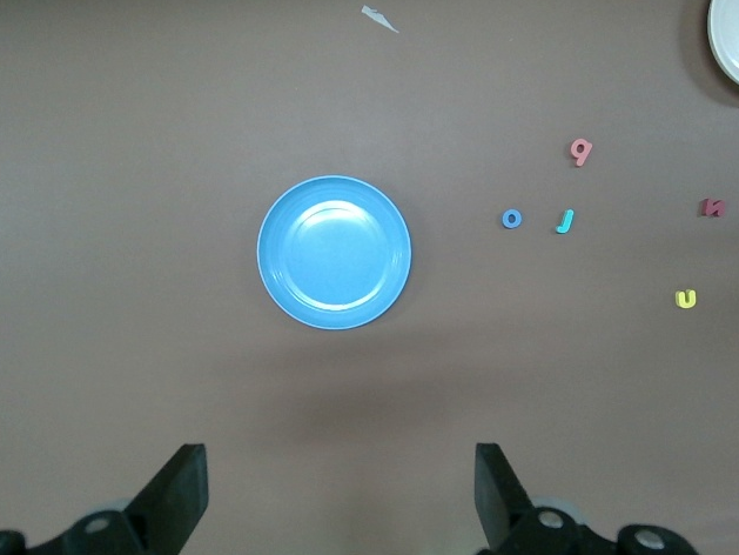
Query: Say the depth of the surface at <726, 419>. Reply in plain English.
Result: 63.5 centimetres.
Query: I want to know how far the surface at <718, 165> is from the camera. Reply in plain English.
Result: Its depth is about 60.0 centimetres.
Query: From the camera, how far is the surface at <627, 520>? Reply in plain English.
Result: Estimated at 64.9 centimetres.
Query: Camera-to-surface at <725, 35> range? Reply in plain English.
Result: The surface at <725, 35> sits about 56.3 centimetres away.
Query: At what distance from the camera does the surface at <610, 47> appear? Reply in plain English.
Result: 58.2 centimetres from the camera.
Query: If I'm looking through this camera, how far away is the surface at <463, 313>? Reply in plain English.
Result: 61.6 centimetres.
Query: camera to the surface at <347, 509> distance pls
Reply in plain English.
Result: About 64.2 centimetres.
